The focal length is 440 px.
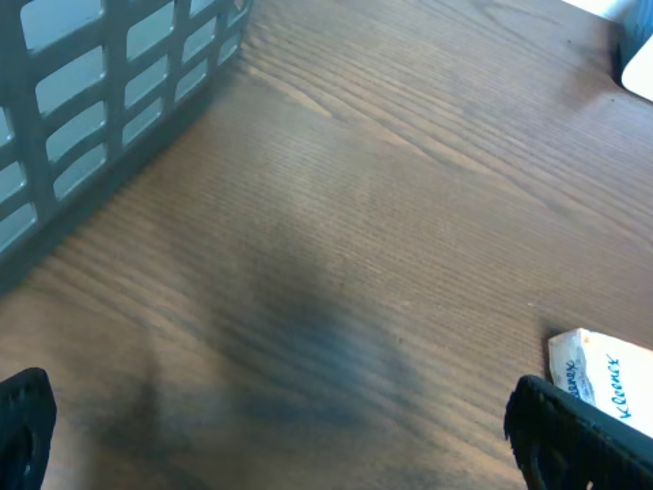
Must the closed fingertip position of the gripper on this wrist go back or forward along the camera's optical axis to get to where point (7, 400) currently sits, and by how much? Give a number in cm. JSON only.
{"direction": "back", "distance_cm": 2.6}

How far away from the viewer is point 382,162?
0.285 metres

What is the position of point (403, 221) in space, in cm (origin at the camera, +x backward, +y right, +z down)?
(-26.4, 4.4, -1.4)

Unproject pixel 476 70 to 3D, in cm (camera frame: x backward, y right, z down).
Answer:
(-37.9, 12.5, -14.6)

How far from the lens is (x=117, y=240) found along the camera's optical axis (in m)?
0.202

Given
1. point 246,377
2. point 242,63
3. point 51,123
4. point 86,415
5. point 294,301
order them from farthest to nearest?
point 242,63, point 294,301, point 246,377, point 86,415, point 51,123

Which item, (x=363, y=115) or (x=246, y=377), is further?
(x=363, y=115)

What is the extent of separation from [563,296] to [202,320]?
8.25 inches

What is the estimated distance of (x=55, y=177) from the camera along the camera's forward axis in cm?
14.7

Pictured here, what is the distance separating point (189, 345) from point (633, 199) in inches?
13.21

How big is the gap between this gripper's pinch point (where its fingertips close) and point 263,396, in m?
0.098

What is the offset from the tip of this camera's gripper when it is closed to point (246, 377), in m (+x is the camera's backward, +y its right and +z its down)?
(-0.093, -0.026, 0.023)

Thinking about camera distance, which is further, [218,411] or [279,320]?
[279,320]

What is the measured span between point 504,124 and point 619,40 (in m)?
0.261

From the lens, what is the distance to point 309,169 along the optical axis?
0.263m

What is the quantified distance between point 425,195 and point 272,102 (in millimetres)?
114

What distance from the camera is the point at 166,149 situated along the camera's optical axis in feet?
0.781

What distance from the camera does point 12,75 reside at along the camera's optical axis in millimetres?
103

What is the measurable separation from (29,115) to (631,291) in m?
0.331

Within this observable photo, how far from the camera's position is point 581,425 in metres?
0.076

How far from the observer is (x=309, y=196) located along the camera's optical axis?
252mm

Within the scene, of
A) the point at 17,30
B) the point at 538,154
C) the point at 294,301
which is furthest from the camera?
the point at 538,154

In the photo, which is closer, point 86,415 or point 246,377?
point 86,415

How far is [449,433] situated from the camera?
204mm

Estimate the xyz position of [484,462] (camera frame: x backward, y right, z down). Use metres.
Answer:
(-0.202, 0.070, 0.097)

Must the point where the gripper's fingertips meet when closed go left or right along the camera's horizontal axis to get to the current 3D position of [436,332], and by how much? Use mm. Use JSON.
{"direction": "right", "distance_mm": 64}
